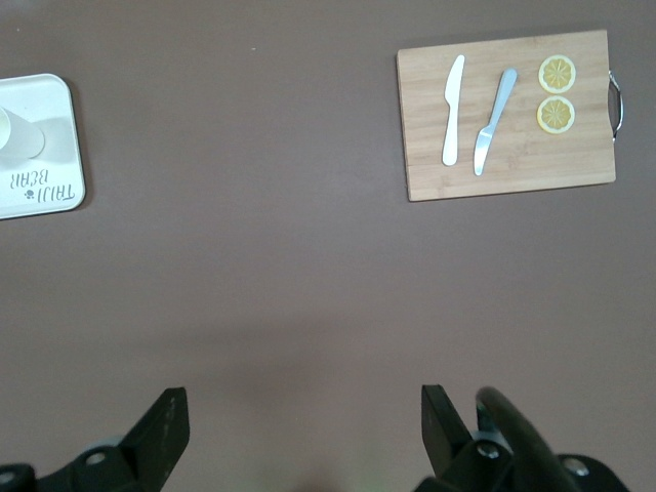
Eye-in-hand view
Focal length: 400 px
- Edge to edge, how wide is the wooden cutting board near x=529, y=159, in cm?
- About 32.1cm across.
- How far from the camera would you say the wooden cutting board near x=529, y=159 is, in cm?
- That's 62.2cm.
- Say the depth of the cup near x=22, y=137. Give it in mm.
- It's roughly 621mm from the lens.
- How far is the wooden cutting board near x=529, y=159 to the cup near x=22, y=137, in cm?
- About 80.2cm, straight-line.
